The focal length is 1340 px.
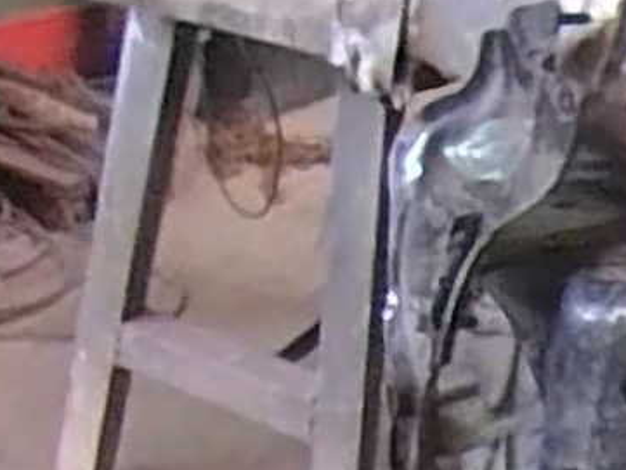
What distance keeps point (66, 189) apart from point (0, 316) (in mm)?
299

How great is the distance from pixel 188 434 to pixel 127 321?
0.213m

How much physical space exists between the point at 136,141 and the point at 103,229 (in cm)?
9.2

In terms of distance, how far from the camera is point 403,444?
0.543 metres

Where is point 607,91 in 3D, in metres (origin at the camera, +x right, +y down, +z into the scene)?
(0.113, -0.055, 0.507)

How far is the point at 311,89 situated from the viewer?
2.522 meters

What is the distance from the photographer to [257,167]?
232.7 centimetres

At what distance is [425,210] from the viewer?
1.683 ft

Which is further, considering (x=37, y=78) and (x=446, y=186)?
(x=37, y=78)

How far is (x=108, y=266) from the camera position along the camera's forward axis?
1.316m

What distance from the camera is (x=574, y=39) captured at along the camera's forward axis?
509 millimetres

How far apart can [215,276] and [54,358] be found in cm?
30.8

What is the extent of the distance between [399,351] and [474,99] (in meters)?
0.104

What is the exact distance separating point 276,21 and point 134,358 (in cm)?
43.5

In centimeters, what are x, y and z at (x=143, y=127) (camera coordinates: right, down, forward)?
(-16.0, -10.2, 128.4)

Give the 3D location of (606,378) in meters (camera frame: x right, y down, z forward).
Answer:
(0.105, 0.052, 0.473)

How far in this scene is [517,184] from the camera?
1.557ft

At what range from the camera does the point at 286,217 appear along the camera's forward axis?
2.254 meters

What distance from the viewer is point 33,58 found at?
2.359m

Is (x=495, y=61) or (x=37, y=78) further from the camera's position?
(x=37, y=78)
